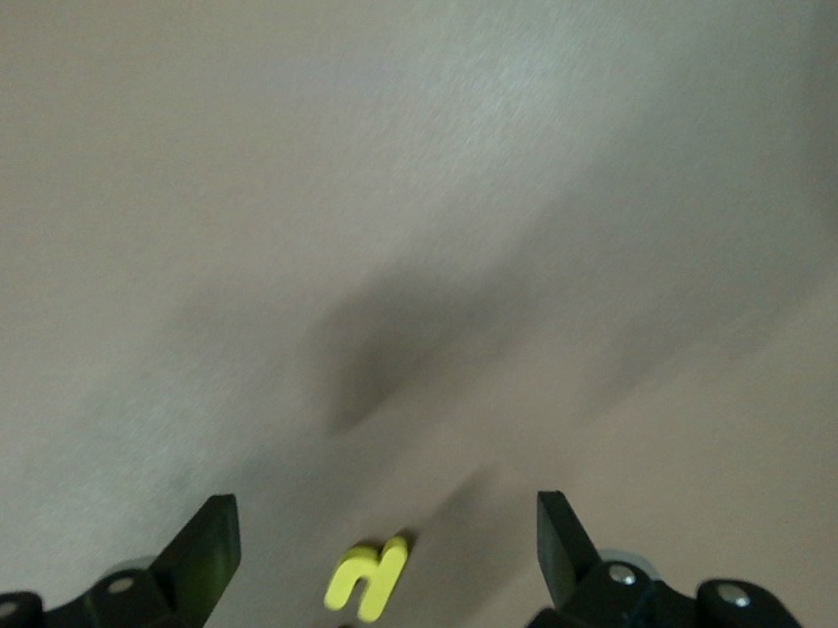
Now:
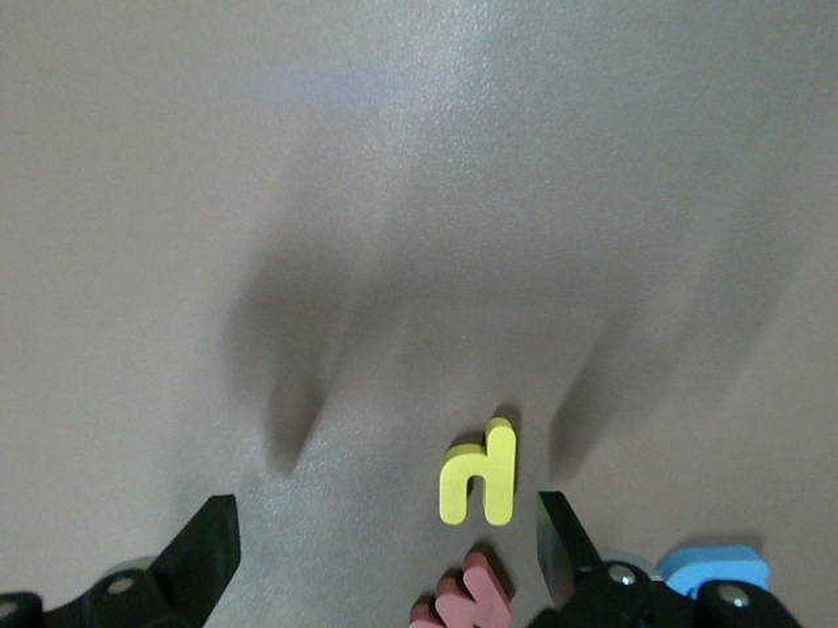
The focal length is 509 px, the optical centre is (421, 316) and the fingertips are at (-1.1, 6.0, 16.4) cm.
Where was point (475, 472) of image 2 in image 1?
[365, 574]
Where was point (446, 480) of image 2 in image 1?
[341, 572]
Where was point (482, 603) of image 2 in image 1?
out of view
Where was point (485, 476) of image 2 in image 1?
[371, 581]
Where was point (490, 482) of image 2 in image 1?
[373, 587]
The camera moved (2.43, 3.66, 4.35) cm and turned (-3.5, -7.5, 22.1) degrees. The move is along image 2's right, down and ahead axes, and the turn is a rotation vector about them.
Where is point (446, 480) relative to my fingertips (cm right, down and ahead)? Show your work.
Same point in image 1: (341, 572)
Lens distortion: small
Without the rotation = (341, 572) rotated by (3.5, 7.5, -22.1) degrees = (501, 533)
Disparity in x = 501 - 446 = 55 px
Pixels from centre = 501 - 421 = 80 px
Depth = (focal length × move right - pixels from centre × move ahead) / disparity = (509 × 2.43 - 80 × 4.35) / 55 = (1236.87 - 348) / 55 = 888.87 / 55 = 16.2 cm
Right of the camera = (x - centre x) × depth / focal length = (446 - 421) × 16.2 / 509 = 0.8 cm
Down from the camera = (y - centre y) × depth / focal length = (480 - 316) × 16.2 / 509 = 5.2 cm
Offset = (right, down, depth) - fingertips = (0.8, 5.2, 16.2) - (-1.1, 6.0, 16.4) = (1.9, -0.8, -0.2) cm
Between the fingers? yes
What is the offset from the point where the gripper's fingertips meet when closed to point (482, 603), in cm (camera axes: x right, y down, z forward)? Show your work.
Same point in image 1: out of view, so can't triangulate
Estimated depth ≈ 16.6 cm
Right of the camera = (x - centre x) × depth / focal length = (482 - 421) × 16.6 / 509 = 2.0 cm
Down from the camera = (y - centre y) × depth / focal length = (603 - 316) × 16.6 / 509 = 9.4 cm
Offset = (right, down, depth) - fingertips = (2.0, 9.4, 16.6) - (-1.1, 6.0, 16.4) = (3.1, 3.4, 0.2) cm
Between the fingers? no
